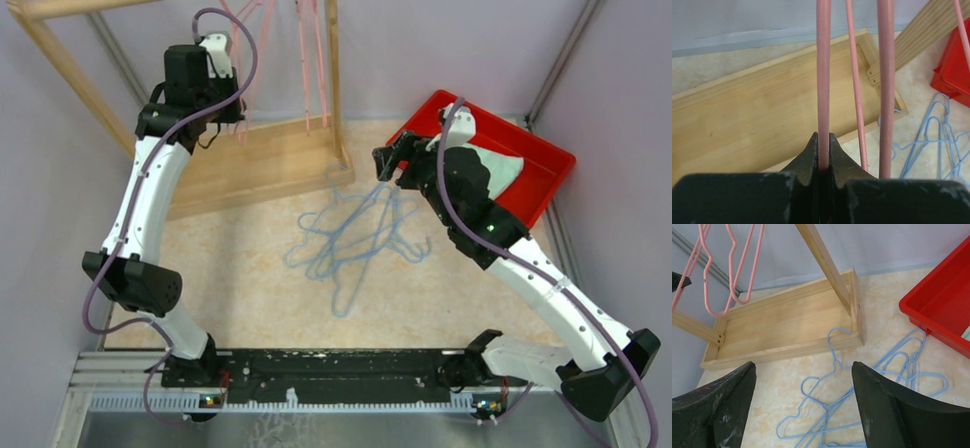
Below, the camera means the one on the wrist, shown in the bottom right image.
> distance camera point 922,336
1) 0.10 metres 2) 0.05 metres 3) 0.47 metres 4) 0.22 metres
3
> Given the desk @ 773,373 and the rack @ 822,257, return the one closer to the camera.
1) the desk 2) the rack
2
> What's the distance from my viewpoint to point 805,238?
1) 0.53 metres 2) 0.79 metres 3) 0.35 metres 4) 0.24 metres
3
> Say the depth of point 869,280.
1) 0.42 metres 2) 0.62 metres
2
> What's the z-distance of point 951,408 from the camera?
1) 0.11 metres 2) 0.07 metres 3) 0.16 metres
2
